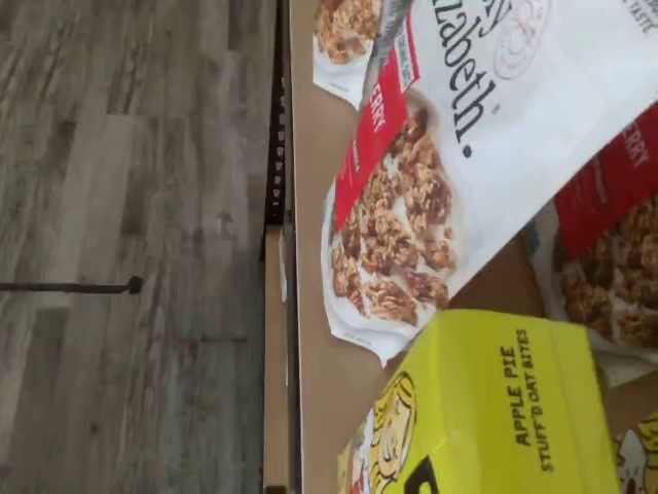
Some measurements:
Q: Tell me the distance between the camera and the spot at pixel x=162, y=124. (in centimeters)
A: 141.4cm
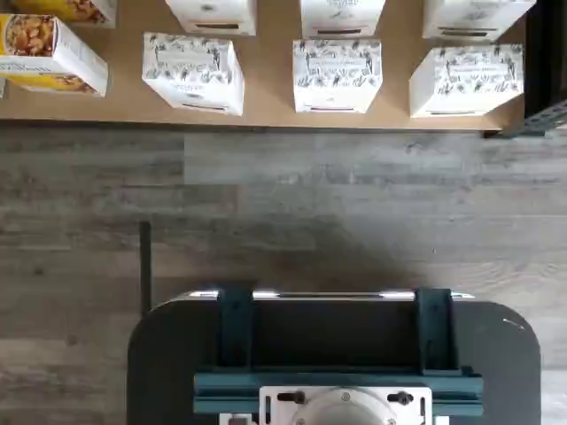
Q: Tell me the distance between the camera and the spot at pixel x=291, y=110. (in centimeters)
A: 91.8cm
